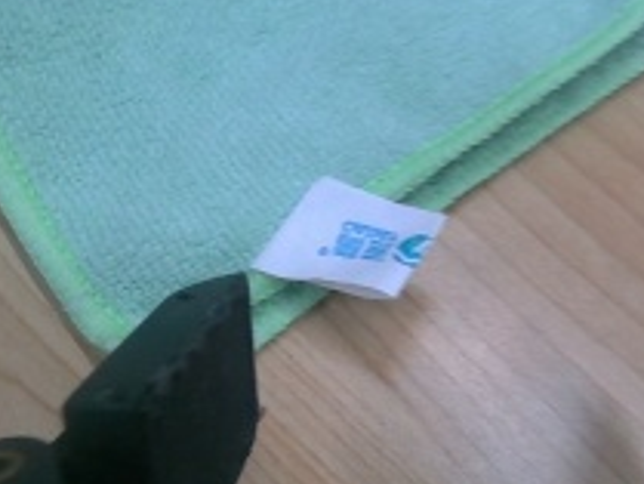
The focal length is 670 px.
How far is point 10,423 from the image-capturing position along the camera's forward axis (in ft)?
0.438

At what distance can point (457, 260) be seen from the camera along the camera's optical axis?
0.455 feet

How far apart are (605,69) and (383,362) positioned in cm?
9.1

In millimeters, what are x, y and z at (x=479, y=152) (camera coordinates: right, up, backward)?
(36, 20, -149)

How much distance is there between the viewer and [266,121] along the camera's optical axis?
0.529ft

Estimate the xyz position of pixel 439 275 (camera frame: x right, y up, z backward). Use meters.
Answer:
(0.025, -0.007, -0.138)

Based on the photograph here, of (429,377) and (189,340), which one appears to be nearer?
(189,340)

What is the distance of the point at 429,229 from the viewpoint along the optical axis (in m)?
0.122

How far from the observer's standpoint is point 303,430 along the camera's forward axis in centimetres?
12.6

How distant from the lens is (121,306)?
14.0 cm

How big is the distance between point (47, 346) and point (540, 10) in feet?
0.443

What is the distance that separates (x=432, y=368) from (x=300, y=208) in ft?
0.132

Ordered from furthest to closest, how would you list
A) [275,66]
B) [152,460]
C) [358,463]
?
[275,66] > [358,463] > [152,460]

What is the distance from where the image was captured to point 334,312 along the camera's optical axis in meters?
0.137

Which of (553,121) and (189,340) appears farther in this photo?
(553,121)

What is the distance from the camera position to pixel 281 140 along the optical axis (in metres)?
0.158

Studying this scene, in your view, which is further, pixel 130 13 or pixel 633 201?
pixel 130 13

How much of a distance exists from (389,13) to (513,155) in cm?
5.2

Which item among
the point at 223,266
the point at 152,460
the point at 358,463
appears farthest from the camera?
the point at 223,266

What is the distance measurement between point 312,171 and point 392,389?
0.174 ft

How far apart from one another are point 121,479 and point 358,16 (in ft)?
0.442

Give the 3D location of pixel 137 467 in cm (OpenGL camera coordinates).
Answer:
(-1.8, -2.2, -6.8)

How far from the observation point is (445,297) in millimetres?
135
